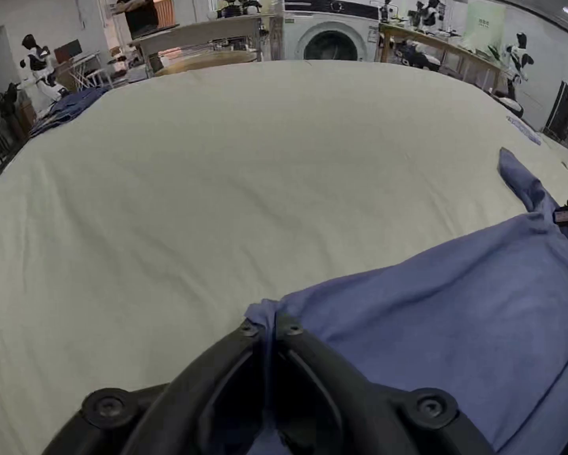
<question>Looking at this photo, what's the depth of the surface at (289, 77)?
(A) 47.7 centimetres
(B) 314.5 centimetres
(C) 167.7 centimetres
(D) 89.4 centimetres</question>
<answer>(A)</answer>
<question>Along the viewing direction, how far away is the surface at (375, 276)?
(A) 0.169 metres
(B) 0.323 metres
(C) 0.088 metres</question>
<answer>(A)</answer>
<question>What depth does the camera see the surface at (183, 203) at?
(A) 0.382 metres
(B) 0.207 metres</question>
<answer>(B)</answer>
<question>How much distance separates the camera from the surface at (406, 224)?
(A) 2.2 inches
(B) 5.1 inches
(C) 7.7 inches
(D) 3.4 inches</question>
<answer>(C)</answer>
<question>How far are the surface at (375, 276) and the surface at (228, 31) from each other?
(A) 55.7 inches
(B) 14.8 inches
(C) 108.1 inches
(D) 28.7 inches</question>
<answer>(A)</answer>
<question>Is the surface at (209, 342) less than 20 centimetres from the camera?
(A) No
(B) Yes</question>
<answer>(B)</answer>
